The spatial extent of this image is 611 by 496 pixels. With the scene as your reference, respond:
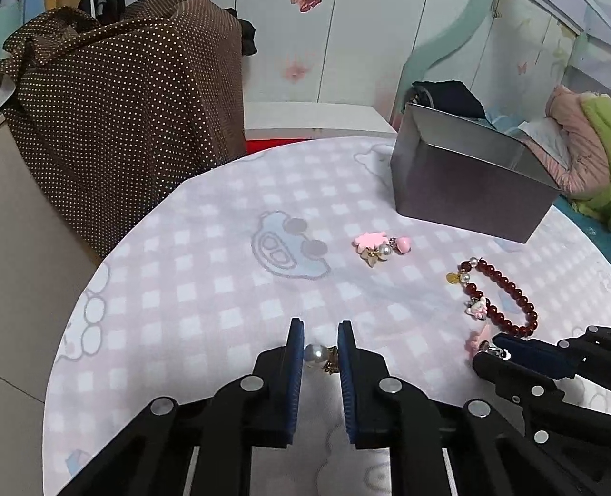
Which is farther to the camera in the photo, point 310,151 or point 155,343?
point 310,151

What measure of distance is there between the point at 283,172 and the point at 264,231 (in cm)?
7.6

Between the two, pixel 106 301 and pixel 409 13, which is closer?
pixel 106 301

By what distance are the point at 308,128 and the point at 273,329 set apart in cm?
99.1

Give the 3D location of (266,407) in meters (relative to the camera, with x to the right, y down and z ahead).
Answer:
(-0.011, 0.044, 0.072)

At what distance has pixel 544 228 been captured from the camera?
0.248 meters

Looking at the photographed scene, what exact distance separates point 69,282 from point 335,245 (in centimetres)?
83.6

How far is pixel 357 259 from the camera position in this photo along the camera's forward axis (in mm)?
197

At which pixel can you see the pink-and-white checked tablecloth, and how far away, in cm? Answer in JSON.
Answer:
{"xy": [206, 292], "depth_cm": 16.9}

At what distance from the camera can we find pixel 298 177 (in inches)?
10.01

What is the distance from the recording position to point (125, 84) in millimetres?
401

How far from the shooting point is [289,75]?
3.689ft

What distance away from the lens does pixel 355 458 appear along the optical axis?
0.111 m

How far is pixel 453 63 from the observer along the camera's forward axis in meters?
1.090

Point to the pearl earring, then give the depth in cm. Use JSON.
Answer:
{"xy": [318, 355], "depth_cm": 13.1}

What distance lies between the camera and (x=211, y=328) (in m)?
0.154

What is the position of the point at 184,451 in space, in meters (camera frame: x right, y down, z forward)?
(-0.034, 0.055, 0.061)

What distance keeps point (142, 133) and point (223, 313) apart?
0.487 m

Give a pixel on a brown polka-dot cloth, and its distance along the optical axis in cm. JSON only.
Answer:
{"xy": [129, 106], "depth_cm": 43.4}

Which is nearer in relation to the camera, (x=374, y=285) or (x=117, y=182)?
(x=374, y=285)
